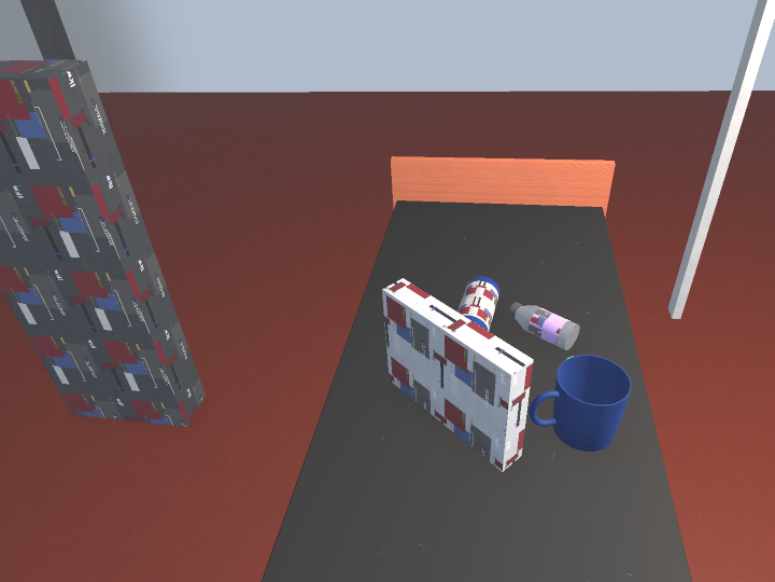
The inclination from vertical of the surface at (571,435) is 5 deg.
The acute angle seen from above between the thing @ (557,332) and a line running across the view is 44 deg.
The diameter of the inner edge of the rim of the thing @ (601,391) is 9.5 cm.
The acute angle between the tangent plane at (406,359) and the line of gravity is 0 deg.
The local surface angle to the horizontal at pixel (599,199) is 90 deg.
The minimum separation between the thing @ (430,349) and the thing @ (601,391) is 3.1 cm.
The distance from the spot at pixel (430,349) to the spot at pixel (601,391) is 27.1 cm.
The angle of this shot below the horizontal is 36 deg.
